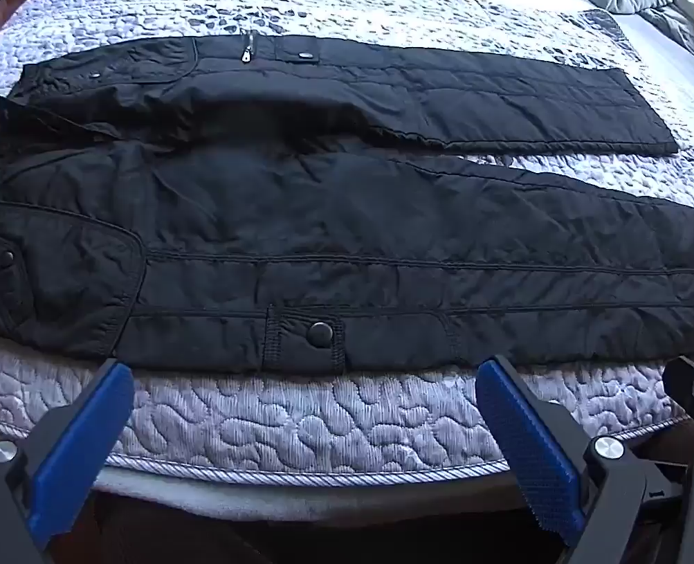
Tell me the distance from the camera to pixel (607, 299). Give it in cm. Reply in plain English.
It's roughly 33.4 cm from the lens.

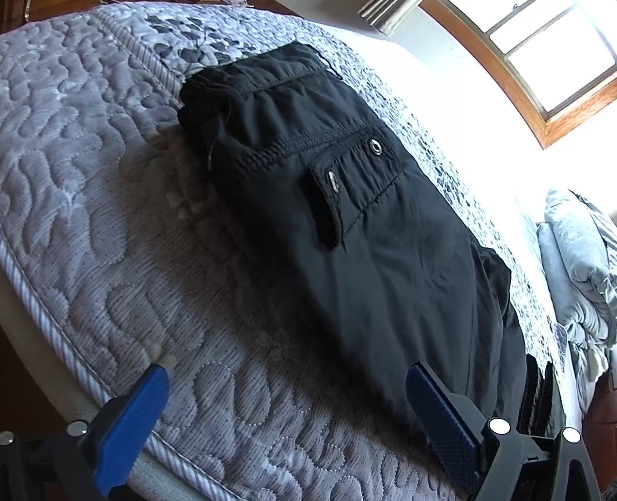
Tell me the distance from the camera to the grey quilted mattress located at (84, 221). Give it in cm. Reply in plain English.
It's roughly 11.9 cm from the lens.

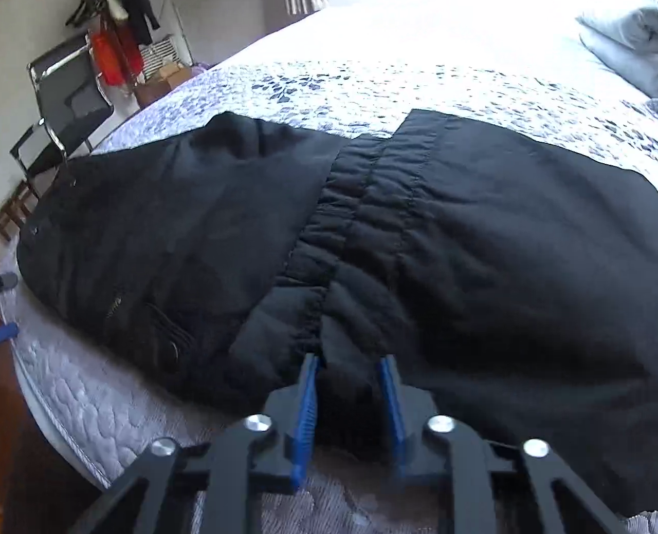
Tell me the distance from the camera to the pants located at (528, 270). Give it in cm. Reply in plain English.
It's roughly 11.4 cm from the lens.

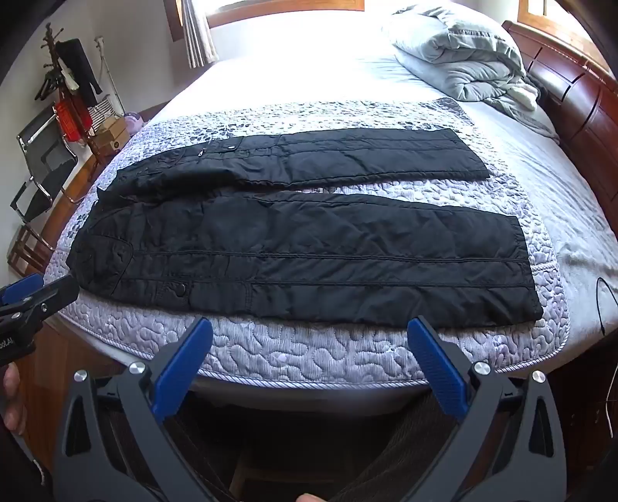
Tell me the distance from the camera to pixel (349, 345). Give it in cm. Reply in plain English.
It's roughly 27.1 cm from the lens.

